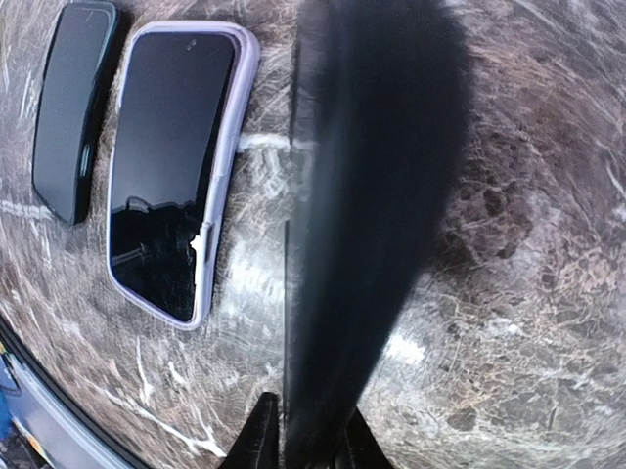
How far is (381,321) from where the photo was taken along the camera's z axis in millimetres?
134

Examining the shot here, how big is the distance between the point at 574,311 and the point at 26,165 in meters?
0.389

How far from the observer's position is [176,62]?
0.132 metres

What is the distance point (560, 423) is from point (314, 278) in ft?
0.495

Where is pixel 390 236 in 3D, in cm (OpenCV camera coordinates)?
(3.2, 0.1, 12.2)

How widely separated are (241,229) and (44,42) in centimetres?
24.1

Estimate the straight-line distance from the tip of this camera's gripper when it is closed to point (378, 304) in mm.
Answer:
53

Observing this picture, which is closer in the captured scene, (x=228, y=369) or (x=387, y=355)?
(x=387, y=355)

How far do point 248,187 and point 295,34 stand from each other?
70 mm

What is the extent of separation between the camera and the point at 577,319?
108 mm

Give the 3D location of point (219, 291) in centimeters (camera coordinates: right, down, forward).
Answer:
(-4.3, 2.9, 16.7)

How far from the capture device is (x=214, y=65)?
12.6cm

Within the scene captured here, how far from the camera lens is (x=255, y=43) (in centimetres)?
12.3

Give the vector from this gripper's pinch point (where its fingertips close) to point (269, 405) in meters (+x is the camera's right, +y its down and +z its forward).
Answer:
(-0.010, -0.006, -0.011)

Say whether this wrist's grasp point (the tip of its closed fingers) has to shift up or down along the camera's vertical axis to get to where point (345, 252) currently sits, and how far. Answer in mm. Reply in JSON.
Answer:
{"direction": "up", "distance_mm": 45}

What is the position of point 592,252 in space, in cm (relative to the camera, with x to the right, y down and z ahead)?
(11.6, 0.7, 10.1)

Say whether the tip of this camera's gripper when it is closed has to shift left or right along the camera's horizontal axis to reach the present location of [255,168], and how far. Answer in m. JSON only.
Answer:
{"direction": "left", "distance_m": 0.022}

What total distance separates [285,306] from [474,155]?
0.105 m

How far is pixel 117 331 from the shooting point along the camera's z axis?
21.5 centimetres

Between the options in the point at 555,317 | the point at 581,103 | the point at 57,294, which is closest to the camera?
the point at 581,103

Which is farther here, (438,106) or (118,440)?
(118,440)

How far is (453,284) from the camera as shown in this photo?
0.125m

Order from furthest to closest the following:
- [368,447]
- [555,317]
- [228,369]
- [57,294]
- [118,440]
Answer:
[118,440] → [57,294] → [228,369] → [555,317] → [368,447]

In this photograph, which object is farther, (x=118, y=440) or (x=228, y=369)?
(x=118, y=440)

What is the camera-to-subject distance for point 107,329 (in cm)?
22.0

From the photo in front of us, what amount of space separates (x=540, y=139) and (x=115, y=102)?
0.215 m

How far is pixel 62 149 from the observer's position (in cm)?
17.7
